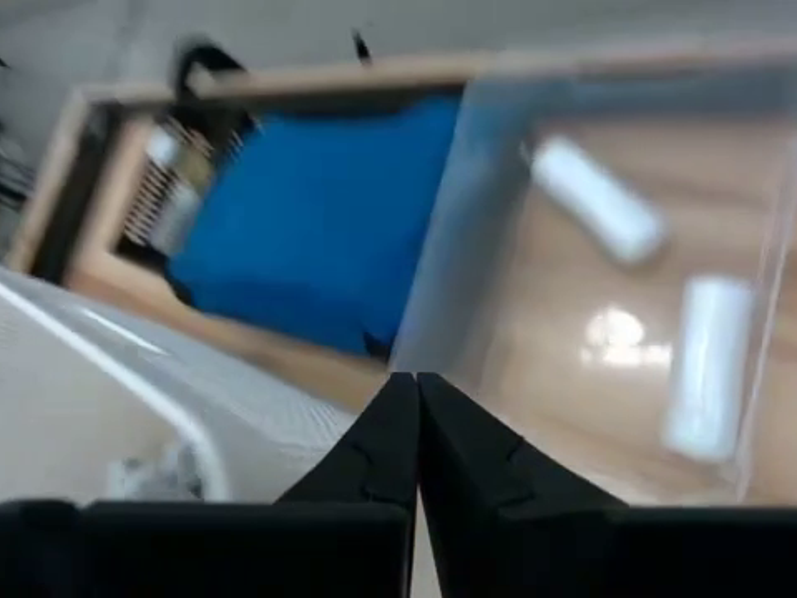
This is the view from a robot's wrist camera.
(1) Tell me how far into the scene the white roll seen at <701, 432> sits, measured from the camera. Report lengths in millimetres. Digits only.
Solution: 235
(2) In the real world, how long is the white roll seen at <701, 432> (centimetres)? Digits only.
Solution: 8
